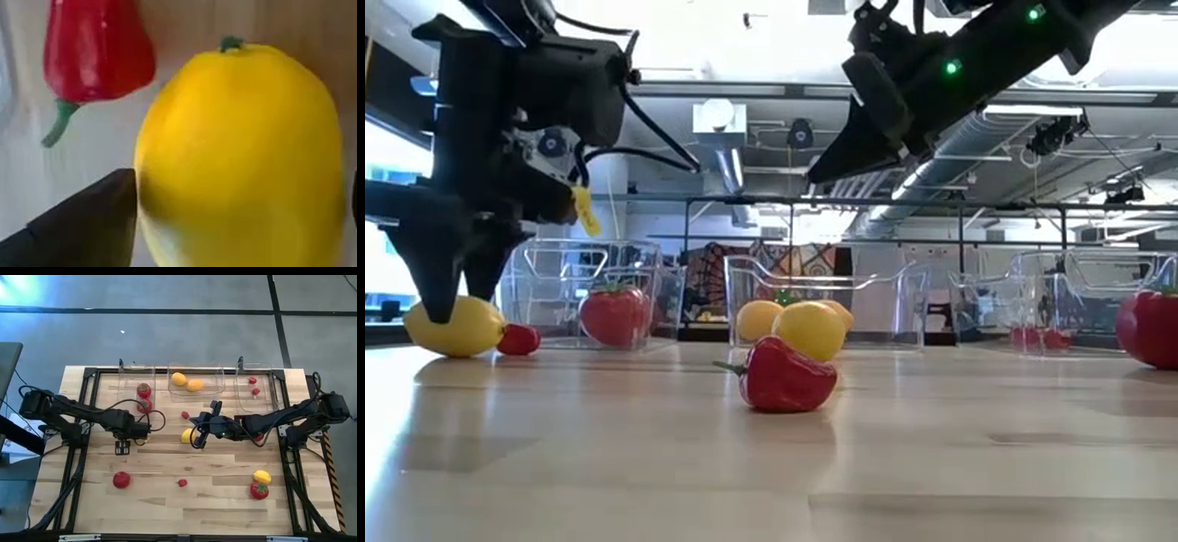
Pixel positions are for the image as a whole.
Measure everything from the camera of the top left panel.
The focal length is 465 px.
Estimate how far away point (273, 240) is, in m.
0.097
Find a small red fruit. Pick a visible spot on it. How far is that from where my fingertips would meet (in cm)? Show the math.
Where the fingertips would meet: at (251, 193), depth ~ 11.0 cm
Small red fruit: at (96, 33), depth ~ 11.0 cm
Forward = object depth - fingertip depth = 11.0 - 11.0 = 0.0 cm
Right of the fingertips ~ -3.7 cm
Down from the fingertips ~ -3.8 cm
Distance = sqrt(forward**2 + right**2 + down**2) = sqrt(0.0**2 + (-3.7)**2 + (-3.8)**2) = 5.3 cm
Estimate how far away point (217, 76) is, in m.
0.099
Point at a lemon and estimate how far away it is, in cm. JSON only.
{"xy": [240, 180], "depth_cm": 9.3}
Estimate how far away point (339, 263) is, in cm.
15.0
